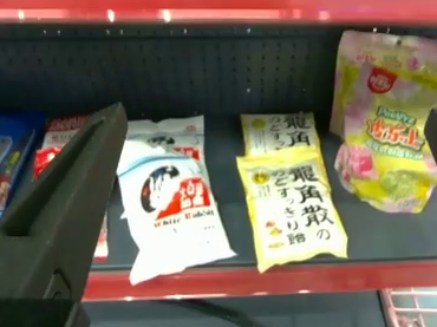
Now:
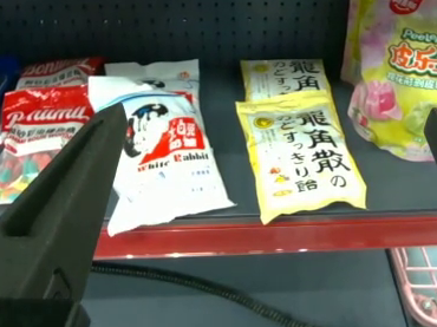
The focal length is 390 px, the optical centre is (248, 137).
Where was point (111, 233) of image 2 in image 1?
[134, 281]
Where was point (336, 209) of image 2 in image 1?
[322, 259]
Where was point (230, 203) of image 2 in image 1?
[233, 253]
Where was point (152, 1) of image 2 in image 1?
[164, 68]
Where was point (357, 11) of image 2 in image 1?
[342, 80]
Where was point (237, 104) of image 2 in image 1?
[238, 159]
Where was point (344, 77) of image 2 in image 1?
[332, 129]
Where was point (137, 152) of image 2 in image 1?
[153, 208]
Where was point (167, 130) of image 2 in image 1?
[178, 190]
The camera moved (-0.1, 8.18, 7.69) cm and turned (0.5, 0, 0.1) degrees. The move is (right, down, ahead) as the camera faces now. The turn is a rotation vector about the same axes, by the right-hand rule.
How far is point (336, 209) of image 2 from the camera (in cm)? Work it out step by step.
In image 1: (322, 259)
Lens distortion: small
Corrected for the turn = (322, 259) rotated by (-0.5, 0, -0.1) degrees = (322, 263)
Disparity in y = 263 - 209 = 54 px
Pixels from centre = 263 - 137 = 126 px
Depth = (focal length * move down - pixels from centre * move ahead) / disparity = (390 * 8.18 - 126 * 7.69) / 54 = (3190.2 - 968.94) / 54 = 2221.26 / 54 = 41.1 cm
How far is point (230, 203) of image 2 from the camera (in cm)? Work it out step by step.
In image 1: (233, 253)
Lens distortion: small
Corrected for the turn = (233, 253) rotated by (-0.5, 0, -0.1) degrees = (233, 257)
Disparity in y = 257 - 203 = 54 px
Pixels from centre = 257 - 137 = 120 px
Depth = (focal length * move down - pixels from centre * move ahead) / disparity = (390 * 8.18 - 120 * 7.69) / 54 = (3190.2 - 922.8) / 54 = 2267.4 / 54 = 42.0 cm
